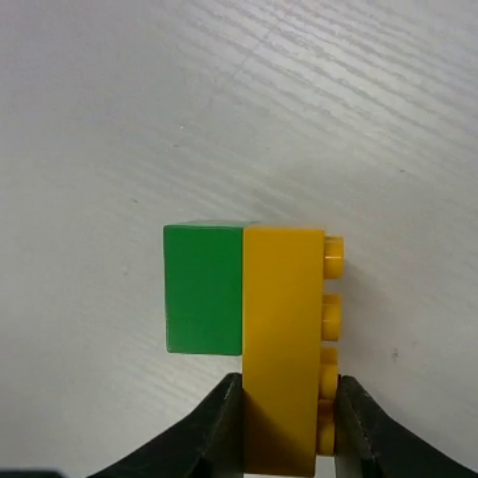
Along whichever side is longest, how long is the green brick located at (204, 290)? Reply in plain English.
That's around 31 millimetres.
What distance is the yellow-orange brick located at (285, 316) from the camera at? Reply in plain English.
123 millimetres from the camera.
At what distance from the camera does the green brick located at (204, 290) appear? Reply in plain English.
125 millimetres from the camera.
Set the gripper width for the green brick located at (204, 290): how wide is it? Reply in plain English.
18 millimetres
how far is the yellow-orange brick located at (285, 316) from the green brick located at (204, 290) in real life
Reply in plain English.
roughly 20 millimetres
